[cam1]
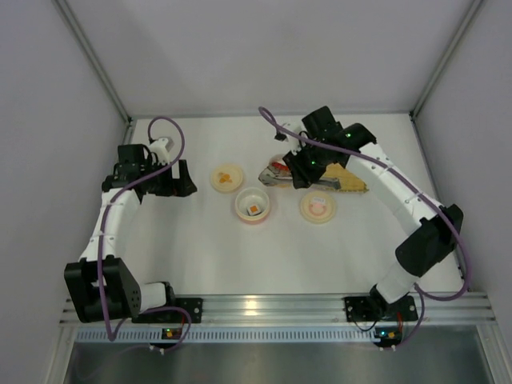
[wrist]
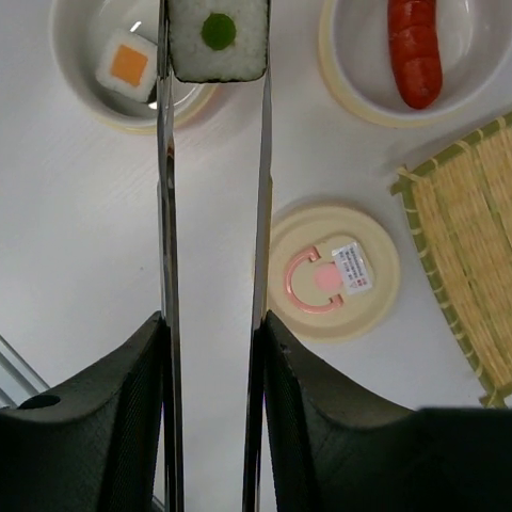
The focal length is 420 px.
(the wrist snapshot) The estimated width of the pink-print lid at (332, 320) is 10 cm.
